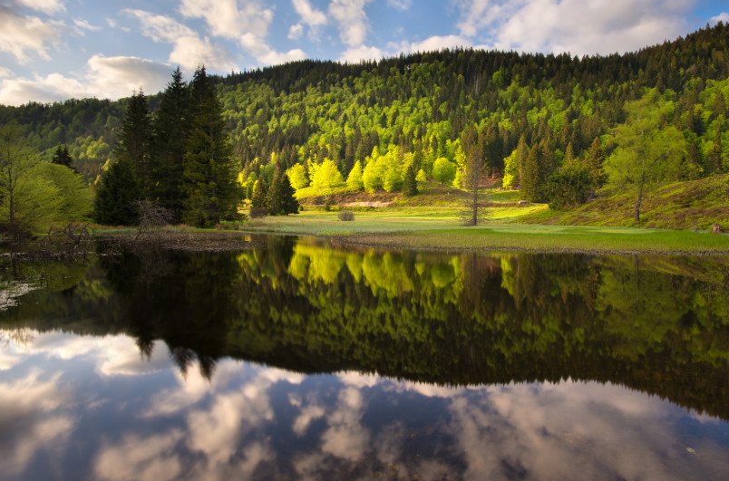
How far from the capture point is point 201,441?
5.46 m

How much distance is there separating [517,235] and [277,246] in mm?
23476

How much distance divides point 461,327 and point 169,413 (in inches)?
275

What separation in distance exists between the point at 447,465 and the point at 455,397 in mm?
2010

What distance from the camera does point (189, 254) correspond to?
25.9 metres

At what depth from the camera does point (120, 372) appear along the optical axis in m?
7.93

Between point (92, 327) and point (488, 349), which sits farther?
point (92, 327)

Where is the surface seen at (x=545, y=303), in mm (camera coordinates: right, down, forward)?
(6077, 2125, 12683)

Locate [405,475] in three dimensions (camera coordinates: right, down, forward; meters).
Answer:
(0.50, 2.74, 4.54)

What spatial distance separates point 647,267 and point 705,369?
51.0 feet

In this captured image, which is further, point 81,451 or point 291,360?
point 291,360

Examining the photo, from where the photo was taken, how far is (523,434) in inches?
214

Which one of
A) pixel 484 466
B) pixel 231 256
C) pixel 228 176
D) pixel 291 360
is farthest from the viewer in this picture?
pixel 228 176

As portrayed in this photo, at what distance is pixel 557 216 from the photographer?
201ft

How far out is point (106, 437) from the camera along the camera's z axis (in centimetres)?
557

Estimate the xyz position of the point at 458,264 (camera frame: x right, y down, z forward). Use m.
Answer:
(5.49, 1.37, 22.21)

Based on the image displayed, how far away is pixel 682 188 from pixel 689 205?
6.79m

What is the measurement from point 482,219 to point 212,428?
59.6 meters

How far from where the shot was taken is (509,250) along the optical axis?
28753 mm

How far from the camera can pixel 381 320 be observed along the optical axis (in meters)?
11.2

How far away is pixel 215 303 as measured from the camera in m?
13.2

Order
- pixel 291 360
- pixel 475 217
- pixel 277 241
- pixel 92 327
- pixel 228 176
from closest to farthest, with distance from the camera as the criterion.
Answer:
1. pixel 291 360
2. pixel 92 327
3. pixel 277 241
4. pixel 228 176
5. pixel 475 217
